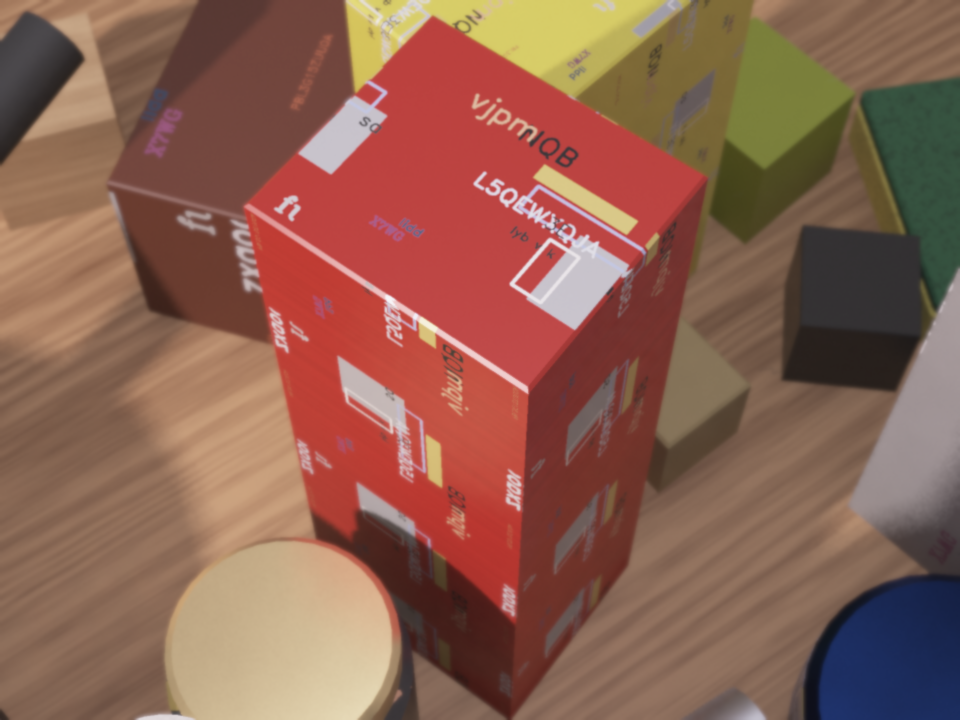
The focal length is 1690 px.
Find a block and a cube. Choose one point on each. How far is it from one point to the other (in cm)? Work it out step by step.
Block: pixel (776, 133), depth ≈ 55.8 cm
Cube: pixel (851, 308), depth ≈ 53.4 cm
Gap across the image ≈ 6.2 cm
Depth gap = 55.8 - 53.4 = 2.4 cm
Distance = √(gap across the image² + depth gap²) = √(6.2² + 2.4²) = 6.6 cm
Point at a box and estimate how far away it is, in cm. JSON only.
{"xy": [476, 346], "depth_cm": 32.6}
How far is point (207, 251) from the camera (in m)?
0.53
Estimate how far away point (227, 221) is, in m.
0.51
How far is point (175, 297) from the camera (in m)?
0.56
